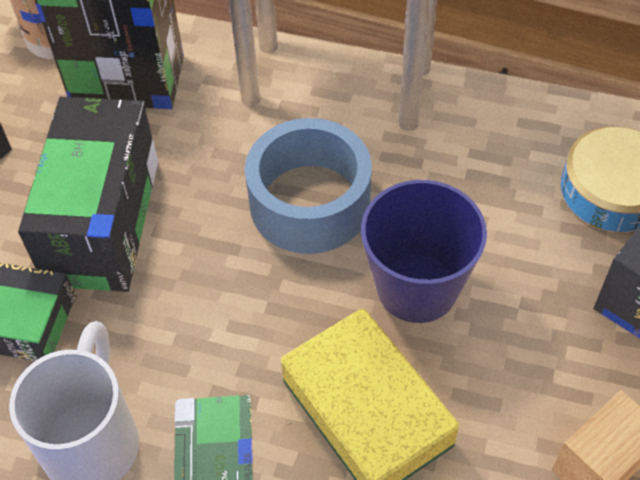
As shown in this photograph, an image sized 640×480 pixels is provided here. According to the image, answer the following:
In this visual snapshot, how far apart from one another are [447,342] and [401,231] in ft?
0.29

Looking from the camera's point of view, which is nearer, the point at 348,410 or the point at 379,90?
the point at 348,410

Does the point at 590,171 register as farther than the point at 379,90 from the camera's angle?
No

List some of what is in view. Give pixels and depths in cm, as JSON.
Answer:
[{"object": "mug", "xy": [73, 410], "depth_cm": 72.1}]

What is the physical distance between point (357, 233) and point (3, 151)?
306 millimetres

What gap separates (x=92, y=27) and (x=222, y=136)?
13.9cm

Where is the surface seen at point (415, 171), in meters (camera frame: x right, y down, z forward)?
(0.079, -0.056, 0.837)

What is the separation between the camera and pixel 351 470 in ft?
2.25

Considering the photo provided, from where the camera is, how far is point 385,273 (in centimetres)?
69.5

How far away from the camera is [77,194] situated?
73.6 centimetres

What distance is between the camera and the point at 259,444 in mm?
708

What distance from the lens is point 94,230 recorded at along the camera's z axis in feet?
2.36

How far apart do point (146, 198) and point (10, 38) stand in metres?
0.24

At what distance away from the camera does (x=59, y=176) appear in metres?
0.75

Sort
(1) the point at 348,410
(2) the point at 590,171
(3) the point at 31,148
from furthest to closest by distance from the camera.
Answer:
(3) the point at 31,148 > (2) the point at 590,171 > (1) the point at 348,410

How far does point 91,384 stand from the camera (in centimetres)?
69.9

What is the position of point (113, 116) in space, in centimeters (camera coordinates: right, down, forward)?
(-15.8, -9.4, 77.7)

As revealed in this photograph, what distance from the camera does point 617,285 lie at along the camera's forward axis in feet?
2.36
